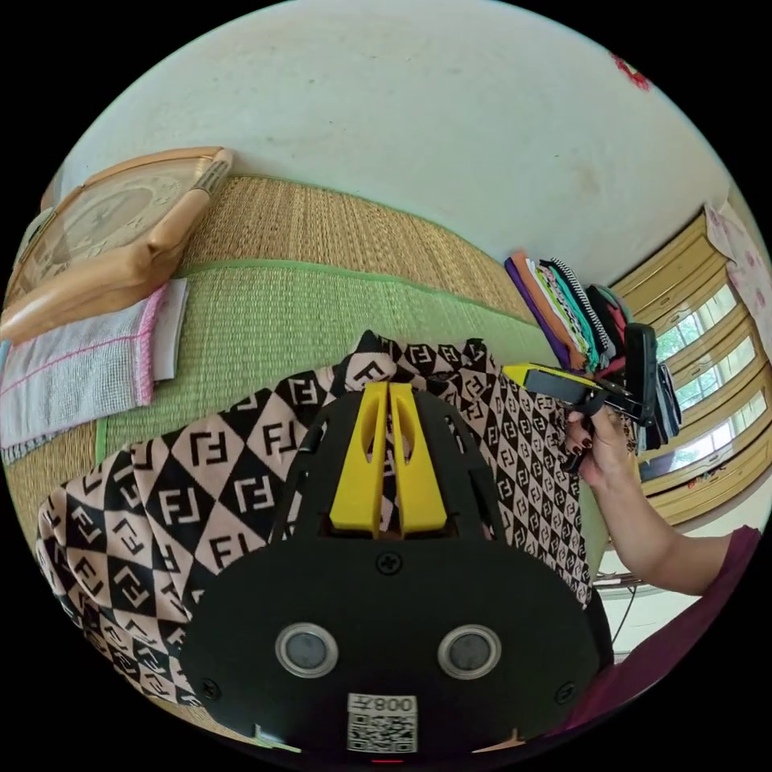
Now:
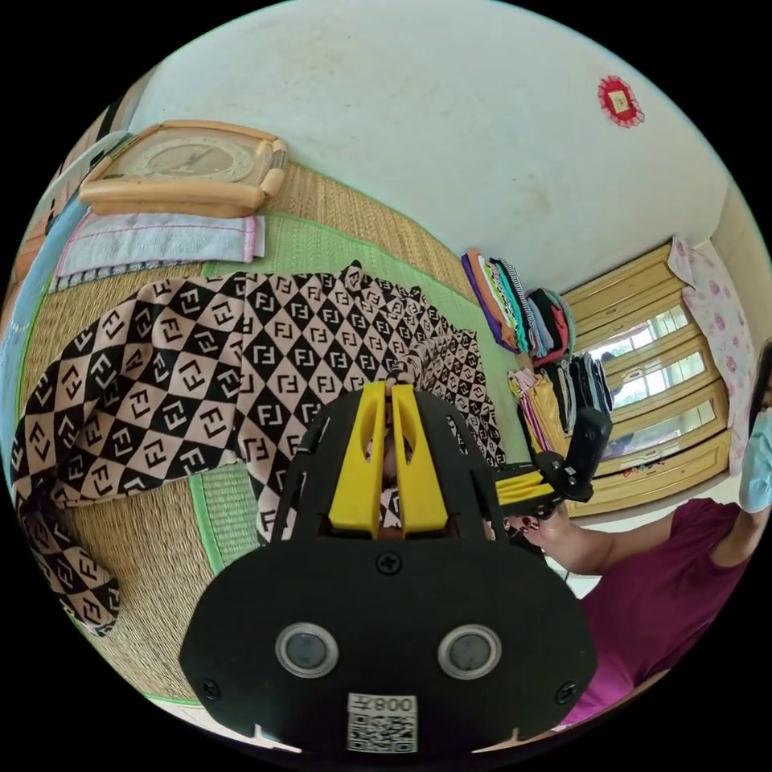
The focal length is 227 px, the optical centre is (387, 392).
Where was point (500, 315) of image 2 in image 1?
[566, 336]
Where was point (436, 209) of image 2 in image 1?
[467, 205]
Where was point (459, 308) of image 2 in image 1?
[521, 340]
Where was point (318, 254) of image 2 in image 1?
[288, 326]
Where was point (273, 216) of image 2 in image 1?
[207, 271]
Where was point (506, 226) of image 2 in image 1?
[553, 217]
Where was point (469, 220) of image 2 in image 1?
[510, 215]
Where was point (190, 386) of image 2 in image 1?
out of view
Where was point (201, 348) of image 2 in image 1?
[130, 601]
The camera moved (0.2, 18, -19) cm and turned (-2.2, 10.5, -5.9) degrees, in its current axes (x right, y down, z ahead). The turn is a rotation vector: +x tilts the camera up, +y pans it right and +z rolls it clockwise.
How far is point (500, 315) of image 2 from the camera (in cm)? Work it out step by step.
Match in image 1: (566, 336)
Lens distortion: too large to triangulate
Depth by eye ~ 88.3 cm
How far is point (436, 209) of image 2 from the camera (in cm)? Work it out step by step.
Match in image 1: (467, 205)
Lens distortion: too large to triangulate
Depth by eye ~ 70.0 cm
